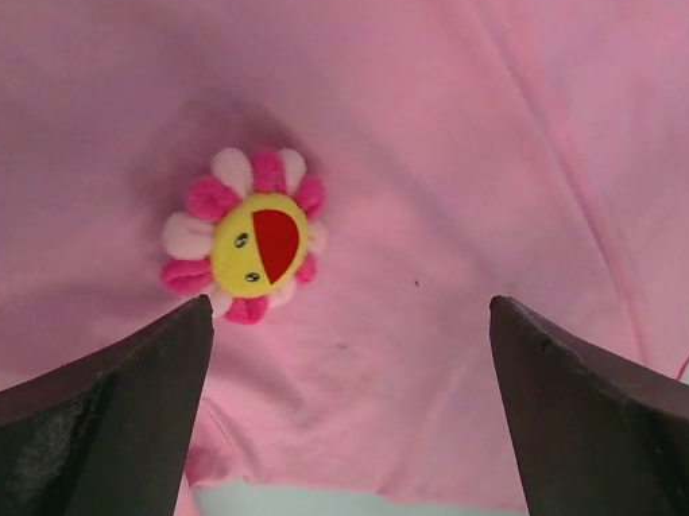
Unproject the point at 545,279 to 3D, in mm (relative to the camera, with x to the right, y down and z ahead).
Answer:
(118, 13, 306)

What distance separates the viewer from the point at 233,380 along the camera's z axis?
210 millimetres

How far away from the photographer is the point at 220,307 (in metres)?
0.18

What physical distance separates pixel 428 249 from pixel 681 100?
0.677 ft

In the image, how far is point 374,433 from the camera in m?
0.28

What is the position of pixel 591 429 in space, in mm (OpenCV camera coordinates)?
(40, 28, 85)

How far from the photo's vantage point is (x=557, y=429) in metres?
0.10

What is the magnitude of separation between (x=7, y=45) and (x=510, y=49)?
0.19 meters

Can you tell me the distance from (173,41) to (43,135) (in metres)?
0.04

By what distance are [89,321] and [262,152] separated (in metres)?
0.08

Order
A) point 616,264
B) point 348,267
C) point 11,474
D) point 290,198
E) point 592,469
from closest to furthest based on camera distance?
1. point 11,474
2. point 592,469
3. point 290,198
4. point 348,267
5. point 616,264

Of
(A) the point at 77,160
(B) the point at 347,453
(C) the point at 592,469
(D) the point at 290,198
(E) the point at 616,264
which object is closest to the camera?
(C) the point at 592,469

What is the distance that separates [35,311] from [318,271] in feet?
0.32

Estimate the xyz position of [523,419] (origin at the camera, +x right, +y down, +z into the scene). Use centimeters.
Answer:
(4.1, 3.7, 12.0)

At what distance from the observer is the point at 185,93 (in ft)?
0.53

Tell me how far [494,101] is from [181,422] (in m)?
0.19

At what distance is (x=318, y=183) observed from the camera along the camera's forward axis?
0.19 m

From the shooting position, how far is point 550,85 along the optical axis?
0.834 ft

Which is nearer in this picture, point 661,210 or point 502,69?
point 502,69

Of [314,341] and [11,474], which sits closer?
[11,474]

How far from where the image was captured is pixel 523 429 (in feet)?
0.39

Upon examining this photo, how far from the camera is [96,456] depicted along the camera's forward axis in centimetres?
8.4

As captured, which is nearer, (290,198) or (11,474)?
(11,474)
